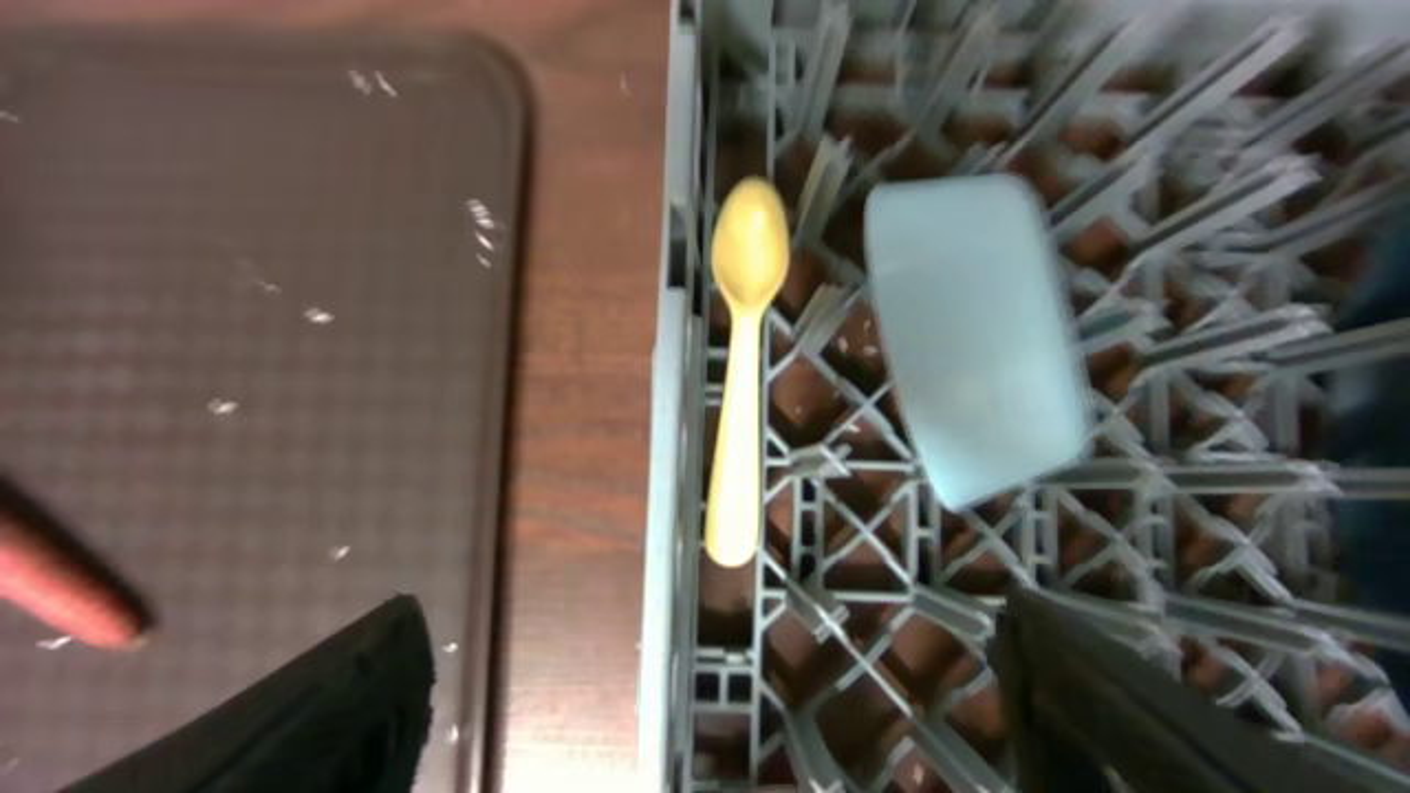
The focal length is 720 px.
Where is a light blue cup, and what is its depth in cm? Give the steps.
Pixel: (961, 263)
Edge pixels: (939, 178), (1016, 486)
Size in pixels = sqrt((1016 - 939)**2 + (486 - 178)**2) = 317 px
Physical size ~ 10.2 cm
Distance = focal length * physical size / size in pixels = 720 * 10.2 / 317 = 23.2 cm
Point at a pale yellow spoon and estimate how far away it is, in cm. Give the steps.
Pixel: (752, 227)
Edge pixels: (742, 563), (751, 180)
Size in pixels = sqrt((751 - 742)**2 + (563 - 180)**2) = 383 px
Physical size ~ 16.0 cm
Distance = focal length * physical size / size in pixels = 720 * 16.0 / 383 = 30.1 cm
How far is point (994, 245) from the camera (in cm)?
21.3
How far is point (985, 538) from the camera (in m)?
0.303
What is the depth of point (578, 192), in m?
0.346
